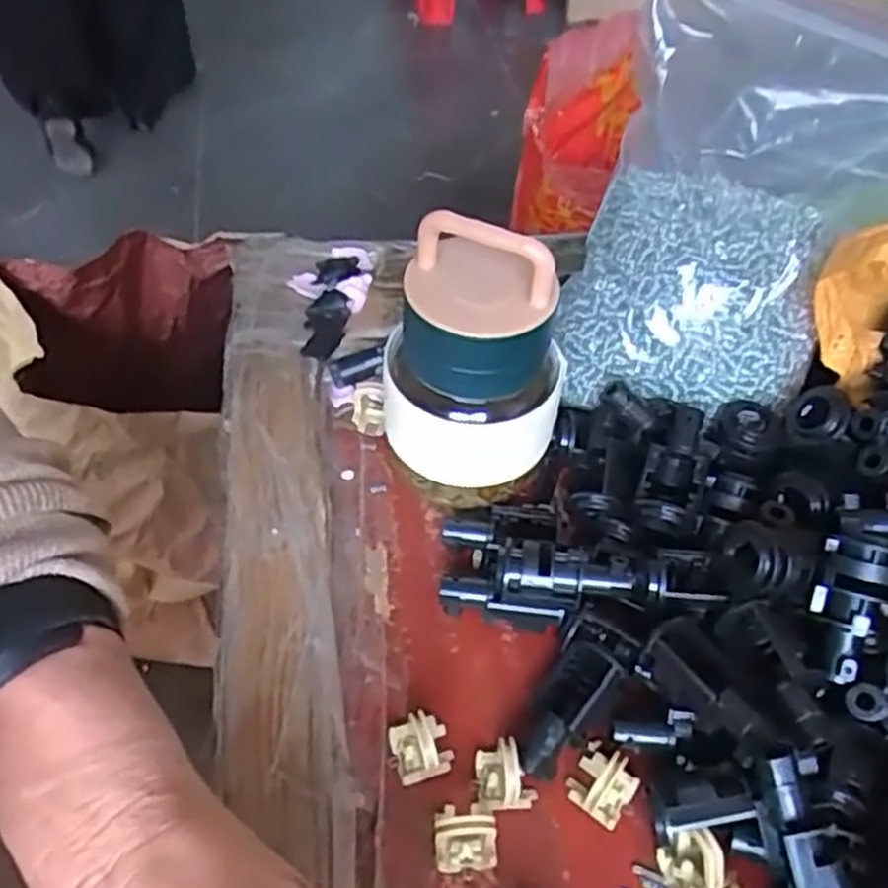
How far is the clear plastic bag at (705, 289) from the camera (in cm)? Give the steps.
Edge pixels: (555, 321), (813, 321)
Actual size: about 11.9 cm
Apparent size = 813 - 555 = 258 px
Focal length: about 780 px
Depth = focal length * actual size / apparent size = 780 * 11.9 / 258 = 36.0 cm
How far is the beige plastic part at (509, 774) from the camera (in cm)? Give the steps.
Edge pixels: (504, 737), (504, 810)
Actual size: about 2.6 cm
Apparent size = 810 - 737 = 73 px
Depth = focal length * actual size / apparent size = 780 * 2.6 / 73 = 27.8 cm
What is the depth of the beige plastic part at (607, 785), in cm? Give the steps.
Edge pixels: (625, 754), (587, 814)
Actual size: about 2.6 cm
Apparent size = sqrt((625 - 587)^2 + (814 - 754)^2) = 71 px
Depth = focal length * actual size / apparent size = 780 * 2.6 / 71 = 28.6 cm
